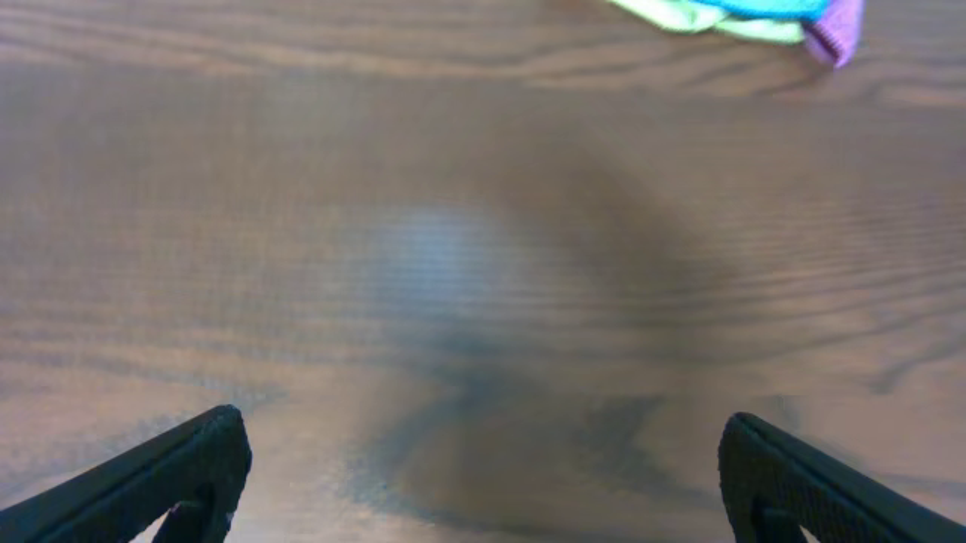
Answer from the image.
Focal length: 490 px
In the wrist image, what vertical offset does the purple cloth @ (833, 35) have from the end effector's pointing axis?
Up: 8 centimeters.
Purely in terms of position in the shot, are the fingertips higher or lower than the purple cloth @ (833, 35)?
Lower.
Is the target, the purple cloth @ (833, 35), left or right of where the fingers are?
Right.
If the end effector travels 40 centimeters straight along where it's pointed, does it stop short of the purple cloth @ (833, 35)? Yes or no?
No.
